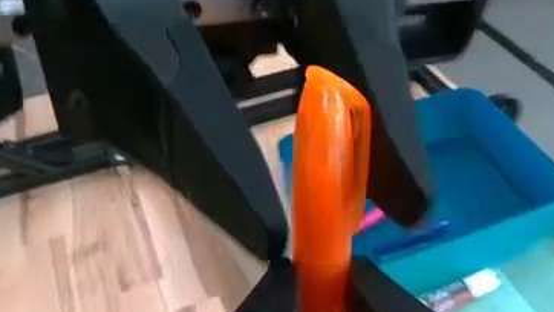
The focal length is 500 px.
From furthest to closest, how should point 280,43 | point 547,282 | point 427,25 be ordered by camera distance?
point 547,282
point 427,25
point 280,43

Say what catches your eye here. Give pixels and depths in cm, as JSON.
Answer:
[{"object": "held orange marker", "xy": [323, 299], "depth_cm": 9.8}]

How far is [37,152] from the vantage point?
1.962 feet

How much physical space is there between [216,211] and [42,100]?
695 millimetres

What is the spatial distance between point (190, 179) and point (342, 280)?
0.036 metres

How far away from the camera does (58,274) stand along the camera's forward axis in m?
0.493

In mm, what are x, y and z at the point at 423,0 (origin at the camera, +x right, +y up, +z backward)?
(46, 49, -161)

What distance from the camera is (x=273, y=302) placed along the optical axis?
3.15 inches

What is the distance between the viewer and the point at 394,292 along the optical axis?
0.085 m

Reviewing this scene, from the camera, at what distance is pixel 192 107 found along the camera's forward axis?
91 mm

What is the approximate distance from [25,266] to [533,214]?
1.644ft

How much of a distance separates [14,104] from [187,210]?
1.368 ft

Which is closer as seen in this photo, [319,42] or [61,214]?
[319,42]

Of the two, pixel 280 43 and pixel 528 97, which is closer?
pixel 280 43

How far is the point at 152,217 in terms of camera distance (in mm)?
545

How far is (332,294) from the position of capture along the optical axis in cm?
9.8

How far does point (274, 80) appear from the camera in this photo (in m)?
0.712

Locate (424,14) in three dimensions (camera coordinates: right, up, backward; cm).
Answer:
(5.3, 5.0, -18.2)
